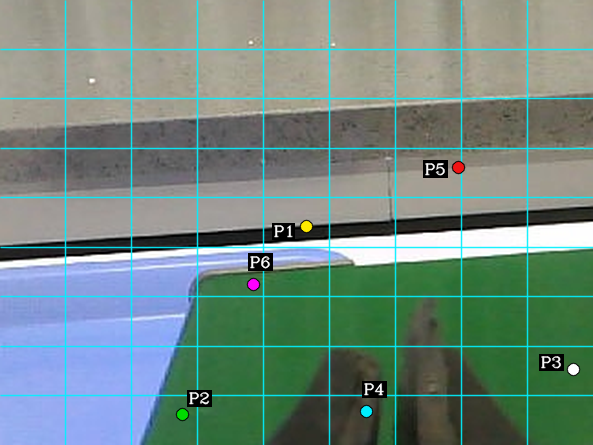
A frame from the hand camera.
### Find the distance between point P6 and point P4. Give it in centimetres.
33.2

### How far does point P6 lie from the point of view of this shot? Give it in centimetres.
43.2

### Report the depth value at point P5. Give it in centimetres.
60.9

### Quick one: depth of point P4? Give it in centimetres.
10.0

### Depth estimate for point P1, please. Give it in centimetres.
64.0

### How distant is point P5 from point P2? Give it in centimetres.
32.3

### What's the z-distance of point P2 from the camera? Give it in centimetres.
34.7

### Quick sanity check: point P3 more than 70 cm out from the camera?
Nope

